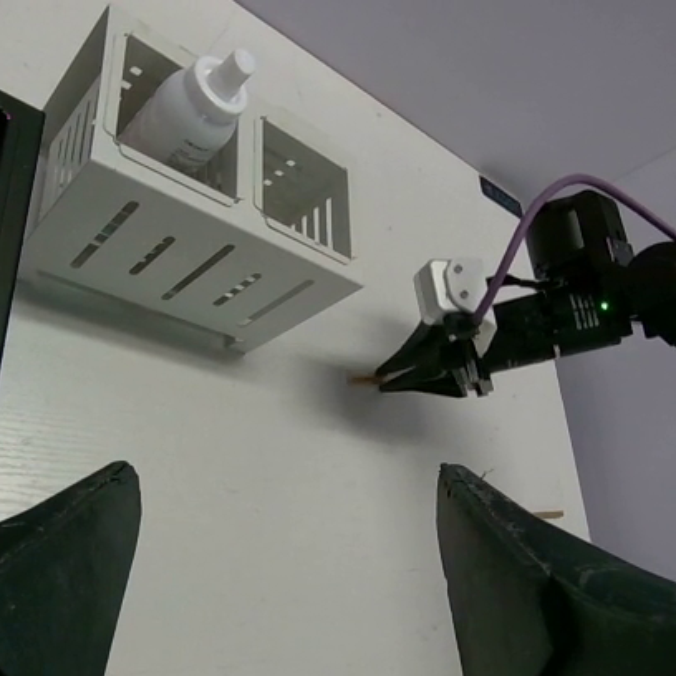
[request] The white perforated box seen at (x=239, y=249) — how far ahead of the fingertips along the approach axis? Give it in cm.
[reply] 23.3cm.
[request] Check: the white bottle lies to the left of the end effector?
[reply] Yes.
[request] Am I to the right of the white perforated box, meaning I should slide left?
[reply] Yes.
